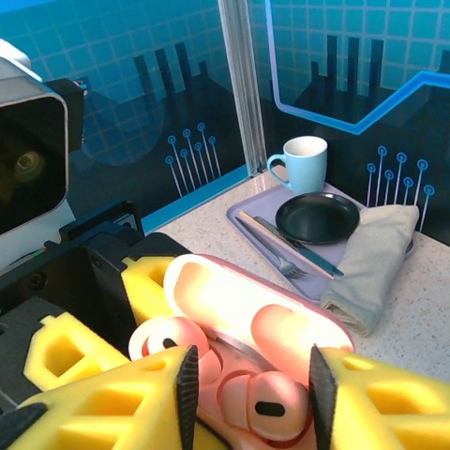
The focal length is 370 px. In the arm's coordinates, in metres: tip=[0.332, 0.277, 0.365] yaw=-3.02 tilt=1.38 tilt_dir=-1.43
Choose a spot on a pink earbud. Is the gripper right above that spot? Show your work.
Pink earbud: pixel (261, 406)
Spot straight below the gripper: (254, 369)
Error right in the picture ≈ 0.002 m
Error up in the picture ≈ -0.009 m
Picture right, in the arm's axes = (cos(yaw), sin(yaw)) = (cos(-3.02), sin(-3.02)) = (-0.993, -0.121)
Picture up, in the arm's axes = (-sin(yaw), cos(yaw)) = (0.121, -0.993)
Move = error right × picture right + error up × picture up = 0.002 × (-0.993, -0.121) + (-0.009) × (0.121, -0.993) = (-0.003, 0.009) m
New position = tip + move = (0.332, 0.277) + (-0.003, 0.009) = (0.329, 0.286) m
Distance to move = √((-0.003)² + 0.009²) = 0.009 m
Lined up (within 0.02 m)? 0.009 < 0.02, so yes
